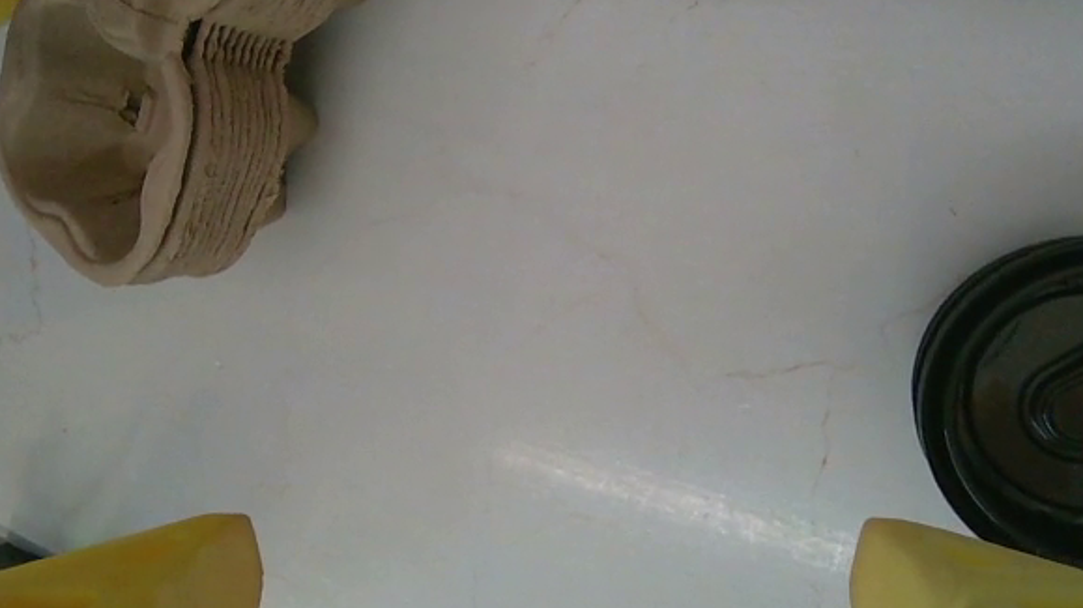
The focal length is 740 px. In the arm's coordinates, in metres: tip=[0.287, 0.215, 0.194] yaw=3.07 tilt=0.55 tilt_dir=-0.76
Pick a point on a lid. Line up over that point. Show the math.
Lid: at (1029, 388)
Spot straight below the gripper: (776, 327)
Error right in the image ~ 0.073 m
Error up in the image ~ -0.006 m
Image right, in the arm's axes = (cos(yaw), sin(yaw)) = (cos(3.07), sin(3.07)) = (-0.997, 0.072)
Image up, in the arm's axes = (-sin(yaw), cos(yaw)) = (-0.072, -0.997)
Move = error right * image right + error up * image up = 0.073 * (-0.997, 0.072) + (-0.006) * (-0.072, -0.997) = (-0.072, 0.011) m
New position = tip + move = (0.287, 0.215) + (-0.072, 0.011) = (0.215, 0.226) m
Distance to move = sqrt((-0.072)**2 + 0.011**2) = 0.073 m
Lined up already (within 0.02 m)? 0.073 >= 0.02, so no
